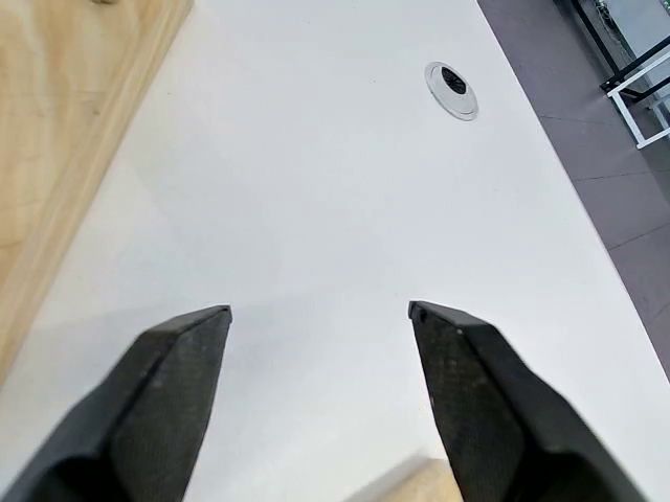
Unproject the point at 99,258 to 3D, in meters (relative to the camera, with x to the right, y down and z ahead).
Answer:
(-0.097, -0.006, 0.133)

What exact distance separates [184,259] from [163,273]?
0.035 feet

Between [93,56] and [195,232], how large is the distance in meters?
0.09

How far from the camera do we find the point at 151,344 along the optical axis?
0.224 ft

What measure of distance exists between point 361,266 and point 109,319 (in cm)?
12.8

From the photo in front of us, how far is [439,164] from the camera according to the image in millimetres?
261

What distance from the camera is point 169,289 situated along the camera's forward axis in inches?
5.59

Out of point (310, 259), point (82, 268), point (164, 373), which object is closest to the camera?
point (164, 373)

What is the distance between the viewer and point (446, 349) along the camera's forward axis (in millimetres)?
77

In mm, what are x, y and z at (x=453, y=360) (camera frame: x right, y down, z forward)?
(28, 20, 73)

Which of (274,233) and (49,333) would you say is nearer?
(49,333)

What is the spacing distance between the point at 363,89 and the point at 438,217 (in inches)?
4.52

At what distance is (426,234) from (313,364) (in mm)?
128

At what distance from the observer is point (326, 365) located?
6.32 inches

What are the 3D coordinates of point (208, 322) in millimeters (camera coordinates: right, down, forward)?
(-33, 14, 85)

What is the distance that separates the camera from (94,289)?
0.13 m

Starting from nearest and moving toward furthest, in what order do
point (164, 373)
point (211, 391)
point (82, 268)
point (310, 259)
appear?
point (164, 373), point (211, 391), point (82, 268), point (310, 259)

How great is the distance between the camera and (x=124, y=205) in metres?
0.14

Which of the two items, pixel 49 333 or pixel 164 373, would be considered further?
pixel 49 333

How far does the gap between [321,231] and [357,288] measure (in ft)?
0.13

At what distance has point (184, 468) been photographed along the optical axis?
73 millimetres

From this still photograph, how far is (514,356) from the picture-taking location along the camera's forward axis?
0.06 metres
